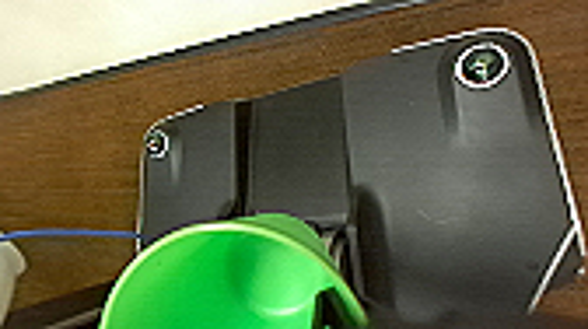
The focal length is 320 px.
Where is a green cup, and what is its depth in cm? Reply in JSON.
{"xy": [236, 274], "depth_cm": 17.7}
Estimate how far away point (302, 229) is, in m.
0.156
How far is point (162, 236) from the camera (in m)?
0.574
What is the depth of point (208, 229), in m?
0.123
